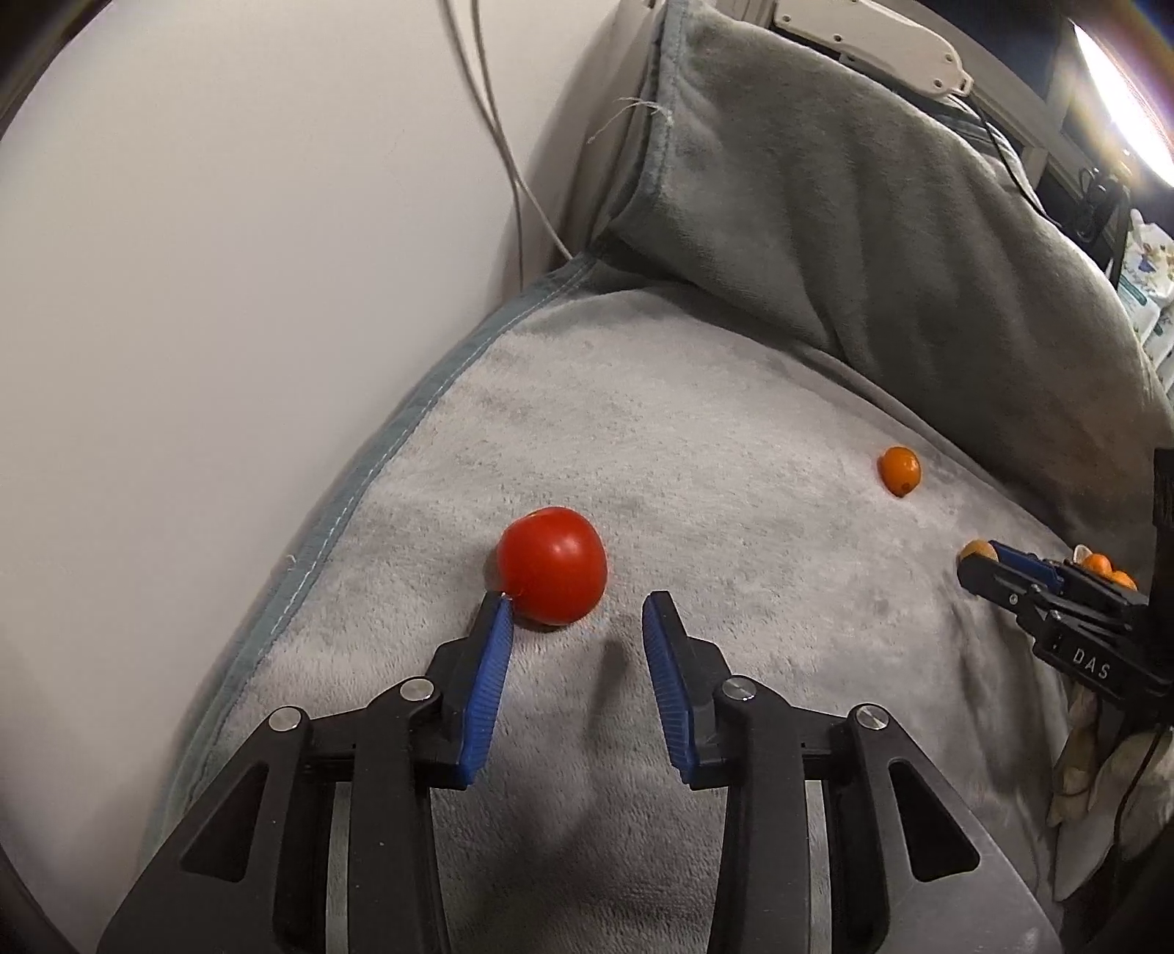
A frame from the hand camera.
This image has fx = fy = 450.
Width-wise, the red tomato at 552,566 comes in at 3 cm.
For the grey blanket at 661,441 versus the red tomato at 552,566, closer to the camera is the red tomato.
